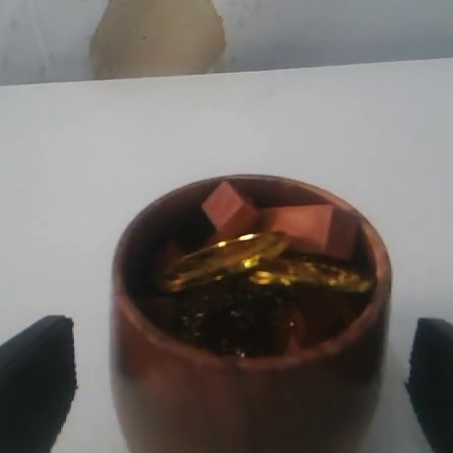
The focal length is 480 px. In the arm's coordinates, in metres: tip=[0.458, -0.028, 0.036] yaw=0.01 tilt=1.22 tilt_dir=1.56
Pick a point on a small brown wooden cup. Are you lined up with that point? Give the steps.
Small brown wooden cup: pixel (252, 394)
Where the gripper would land if lowered straight down: (234, 447)
Gap right in the image ≈ 0.002 m
Gap up in the image ≈ -0.022 m (as if seen from straight overhead; perspective puts the point's pixel above the landing spot)
Image right, in the arm's axes = (cos(yaw), sin(yaw)) = (cos(0.01), sin(0.01)) = (1.000, 0.010)
Image up, in the arm's axes = (-sin(yaw), cos(yaw)) = (-0.010, 1.000)
Move = gap right · image right + gap up · image up = 0.002 · (1.000, 0.010) + (-0.022) · (-0.010, 1.000) = (0.002, -0.022) m
New position = tip + move = (0.458, -0.028) + (0.002, -0.022) = (0.460, -0.050) m
Distance to move = √(0.002² + (-0.022)²) = 0.022 m
Lined up (within 0.02 m)? 0.022 ≥ 0.02, so no
